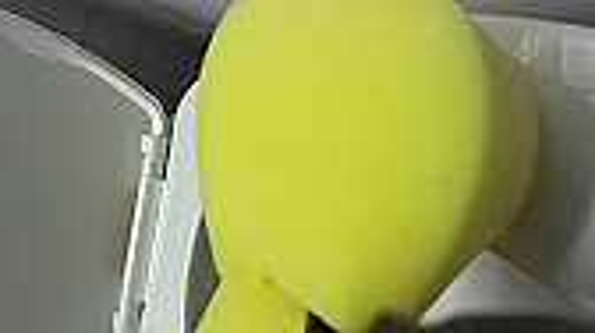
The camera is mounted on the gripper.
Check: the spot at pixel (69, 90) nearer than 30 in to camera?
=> yep
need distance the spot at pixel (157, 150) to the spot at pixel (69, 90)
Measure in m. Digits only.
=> 0.093
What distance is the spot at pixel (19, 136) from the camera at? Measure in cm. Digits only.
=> 27.2
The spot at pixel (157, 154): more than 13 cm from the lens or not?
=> yep
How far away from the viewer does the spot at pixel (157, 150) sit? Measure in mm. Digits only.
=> 315
